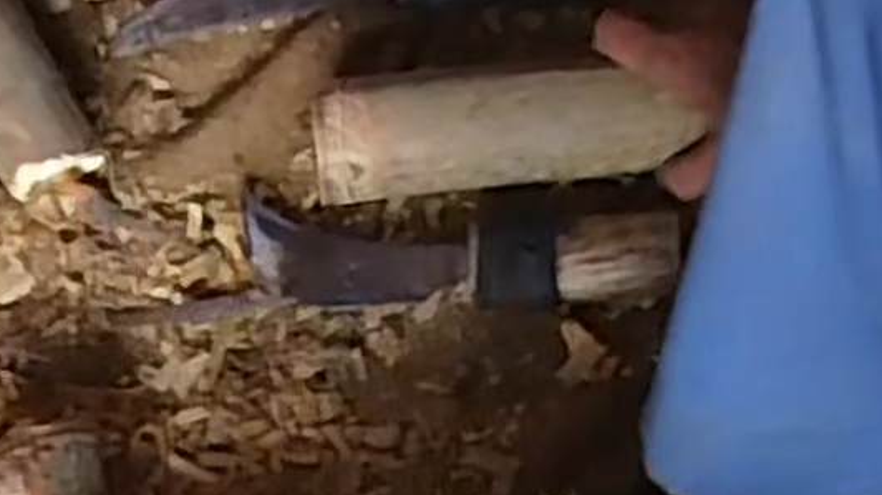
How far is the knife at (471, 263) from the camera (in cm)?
71.5
